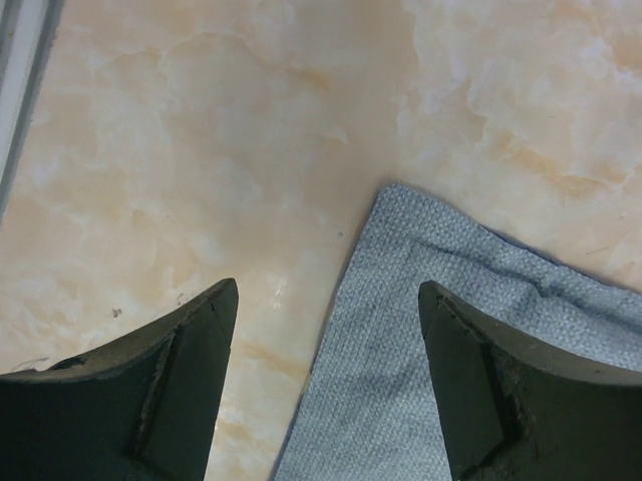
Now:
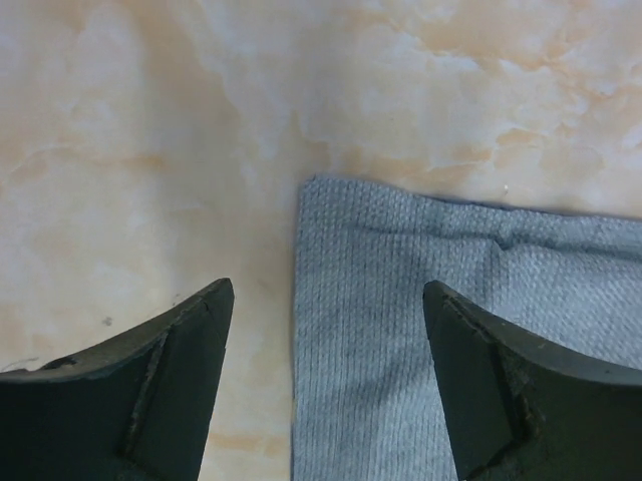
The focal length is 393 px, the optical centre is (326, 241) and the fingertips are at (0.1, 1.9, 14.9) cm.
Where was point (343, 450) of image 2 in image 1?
[343, 425]
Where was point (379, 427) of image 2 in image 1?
[383, 415]
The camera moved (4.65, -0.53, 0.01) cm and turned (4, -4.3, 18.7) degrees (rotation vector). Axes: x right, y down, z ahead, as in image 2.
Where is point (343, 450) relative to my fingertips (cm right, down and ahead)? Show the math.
In image 1: (343, 425)
Lens distortion: small
Without the rotation = (343, 425) rotated by (-4, 4.3, -18.7) degrees = (439, 441)
Shift in x = 439 - 343 = 96 px
Pixels from centre = 439 - 326 = 113 px
Depth = (focal length * move right - pixels from centre * move ahead) / shift = (393 * 4.65 - 113 * 0.01) / 96 = (1827.45 - 1.13) / 96 = 1826.32 / 96 = 19.0 cm
Right of the camera ~ 0.9 cm
Down from the camera ~ 10.2 cm
Offset = (right, down, depth) - fingertips = (0.9, 10.2, 19.0) - (0.1, 1.9, 14.9) = (0.8, 8.3, 4.1) cm
Between the fingers? no
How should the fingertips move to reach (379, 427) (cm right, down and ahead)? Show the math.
In image 1: (383, 415)
Lens distortion: small
Without the rotation = (383, 415) rotated by (-4, 4.3, -18.7) degrees = (476, 418)
Shift in x = 476 - 379 = 97 px
Pixels from centre = 476 - 326 = 150 px
Depth = (focal length * move right - pixels from centre * move ahead) / shift = (393 * 4.65 - 150 * 0.01) / 97 = (1827.45 - 1.5) / 97 = 1825.95 / 97 = 18.8 cm
Right of the camera = (x - centre x) * depth / focal length = (379 - 326) * 18.8 / 393 = 2.5 cm
Down from the camera = (y - centre y) * depth / focal length = (427 - 241) * 18.8 / 393 = 8.9 cm
Offset = (right, down, depth) - fingertips = (2.5, 8.9, 18.8) - (0.1, 1.9, 14.9) = (2.4, 7.0, 3.9) cm
Between the fingers? no
